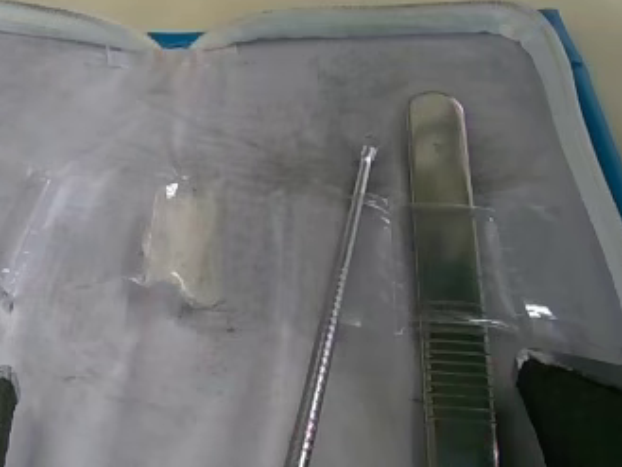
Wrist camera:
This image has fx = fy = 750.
Prompt: Which has the larger distance to the camera, the surface at column 384, row 95 or the flat metal handle located at column 452, row 390?
1. the flat metal handle located at column 452, row 390 2. the surface at column 384, row 95
Response: 2. the surface at column 384, row 95

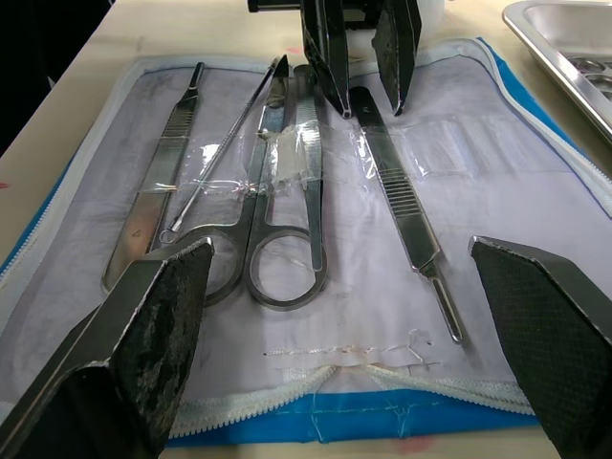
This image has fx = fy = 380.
Prompt: Which has the larger distance to the camera, the surface at column 519, row 101 or the broad flat handle located at column 154, row 206?
1. the broad flat handle located at column 154, row 206 2. the surface at column 519, row 101
Response: 2. the surface at column 519, row 101

